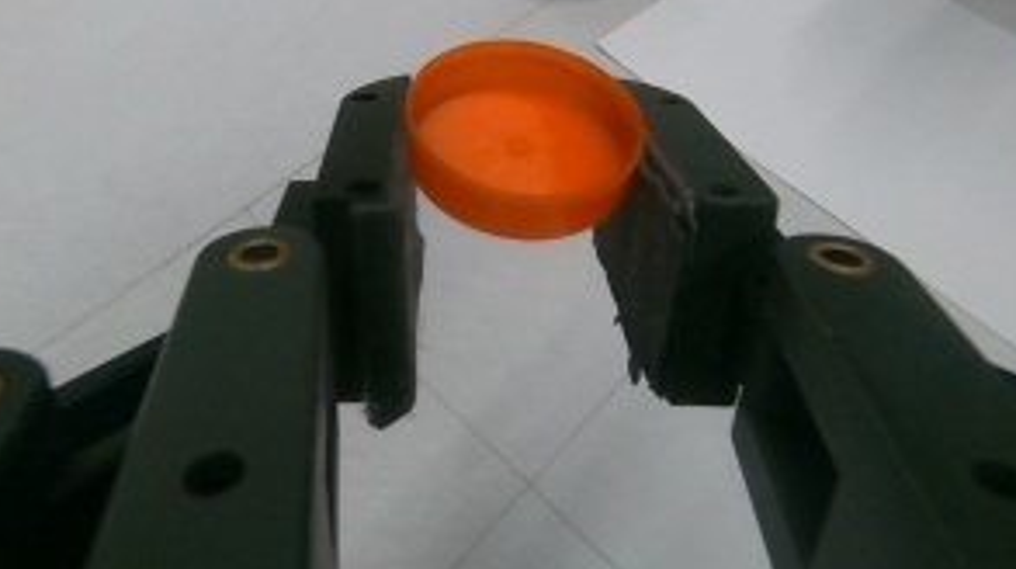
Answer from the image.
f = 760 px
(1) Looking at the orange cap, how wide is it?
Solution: To grasp the orange cap, the gripper must open about 2.8 centimetres.
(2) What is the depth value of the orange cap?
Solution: The scene depth at the orange cap is 9.8 centimetres.
